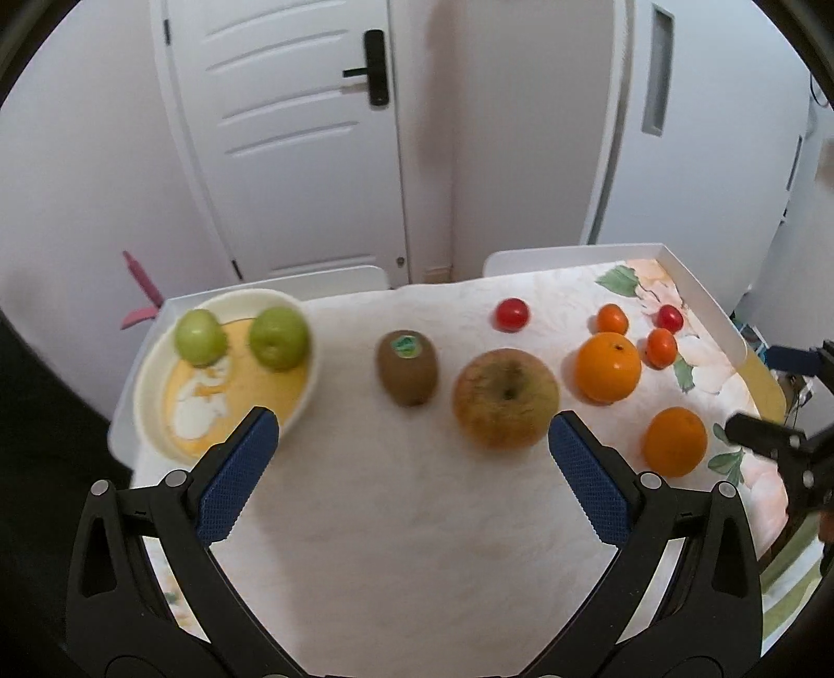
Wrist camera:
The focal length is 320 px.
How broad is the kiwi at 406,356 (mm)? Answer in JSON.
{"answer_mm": 46}
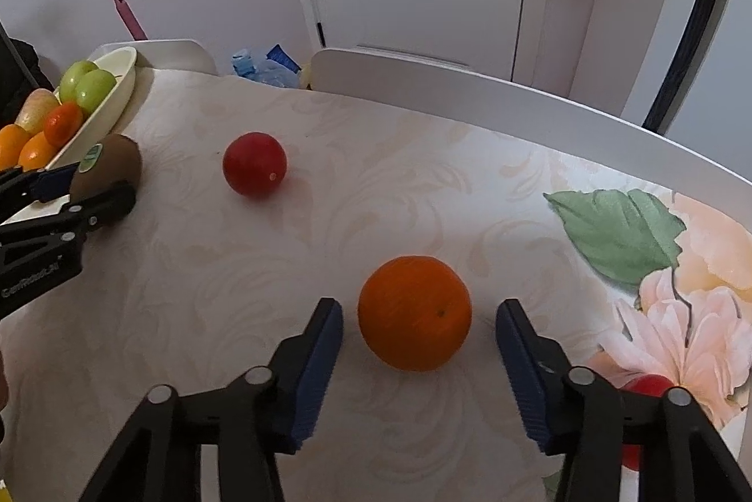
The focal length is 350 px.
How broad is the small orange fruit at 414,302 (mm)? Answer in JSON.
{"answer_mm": 34}
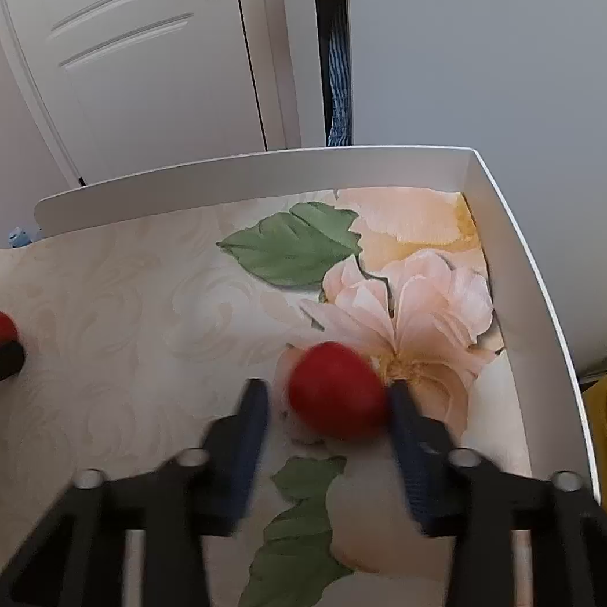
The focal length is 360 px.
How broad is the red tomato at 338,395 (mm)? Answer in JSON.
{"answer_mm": 35}
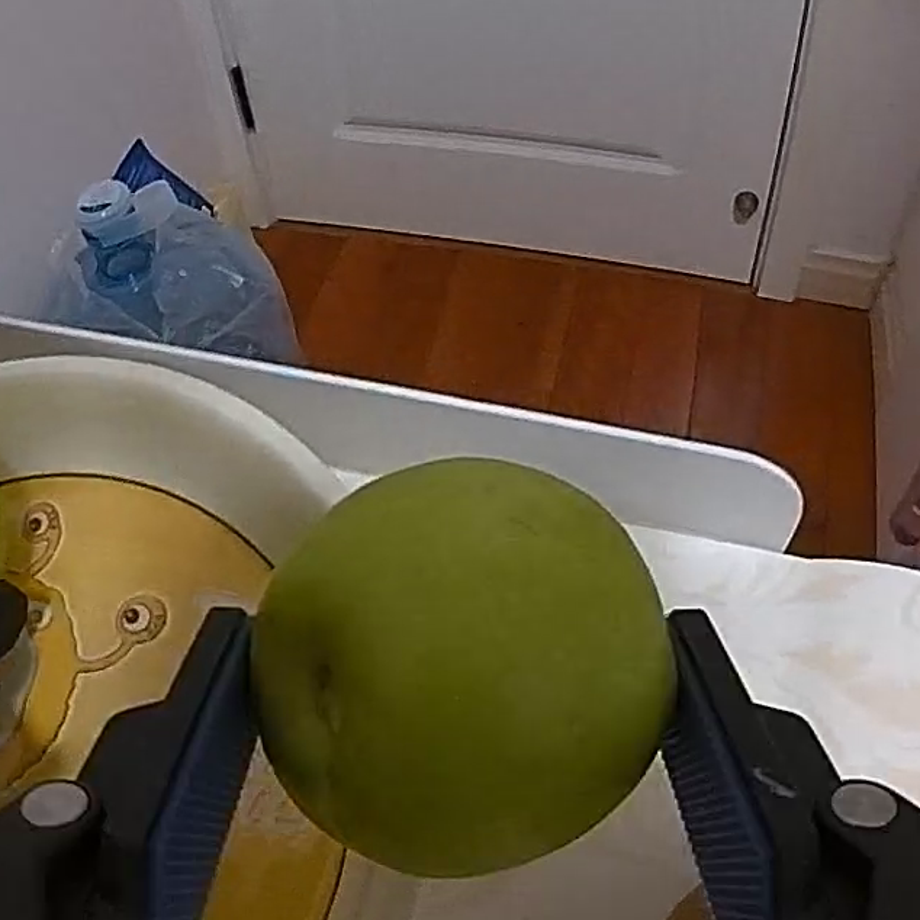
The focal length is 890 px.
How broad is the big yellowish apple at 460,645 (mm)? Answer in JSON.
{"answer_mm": 51}
